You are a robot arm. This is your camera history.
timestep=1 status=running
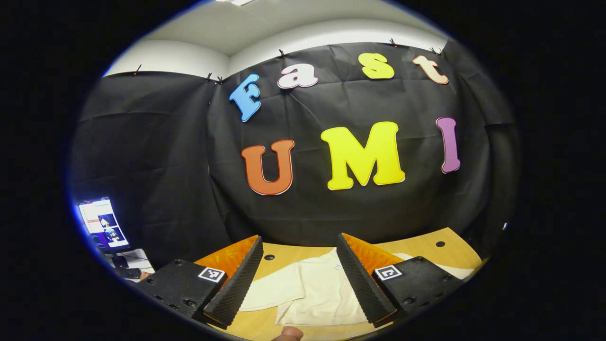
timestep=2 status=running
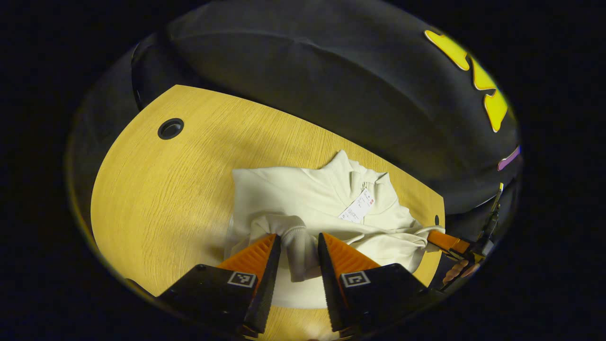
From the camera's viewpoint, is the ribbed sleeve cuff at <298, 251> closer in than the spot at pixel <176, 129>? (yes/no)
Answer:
yes
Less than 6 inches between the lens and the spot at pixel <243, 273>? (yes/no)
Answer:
yes
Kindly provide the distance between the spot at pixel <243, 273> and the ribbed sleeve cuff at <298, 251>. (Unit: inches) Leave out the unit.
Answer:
2.5
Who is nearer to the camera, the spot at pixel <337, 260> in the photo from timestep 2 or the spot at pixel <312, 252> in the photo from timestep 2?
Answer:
spot at pixel <337, 260> in the photo from timestep 2
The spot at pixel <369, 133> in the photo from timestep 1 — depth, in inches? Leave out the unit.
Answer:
23.5
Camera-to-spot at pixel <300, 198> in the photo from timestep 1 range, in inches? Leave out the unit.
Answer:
28.2
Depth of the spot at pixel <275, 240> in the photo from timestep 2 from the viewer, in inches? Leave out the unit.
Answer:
4.6
